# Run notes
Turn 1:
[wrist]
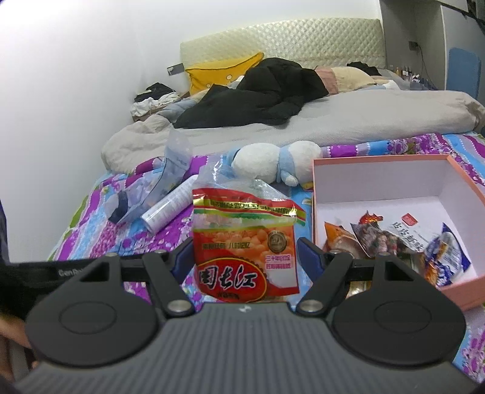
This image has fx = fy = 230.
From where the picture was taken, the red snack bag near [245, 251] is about 12.0 centimeters away.
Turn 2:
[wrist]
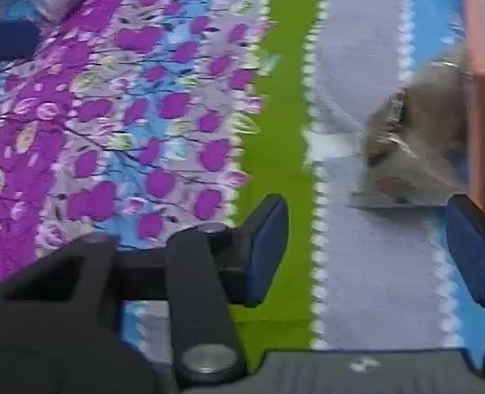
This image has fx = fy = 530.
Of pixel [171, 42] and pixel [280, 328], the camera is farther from pixel [171, 42].
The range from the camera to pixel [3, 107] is 41.5 centimeters.
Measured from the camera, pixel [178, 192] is 30.2 centimeters away.
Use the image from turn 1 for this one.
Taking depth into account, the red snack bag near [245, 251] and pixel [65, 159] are 140.0 centimeters apart.
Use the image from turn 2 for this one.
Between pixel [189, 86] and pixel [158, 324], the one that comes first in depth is pixel [158, 324].
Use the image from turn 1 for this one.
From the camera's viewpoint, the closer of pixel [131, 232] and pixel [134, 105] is pixel [131, 232].
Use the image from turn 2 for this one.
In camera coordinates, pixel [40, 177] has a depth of 35.6 centimeters.
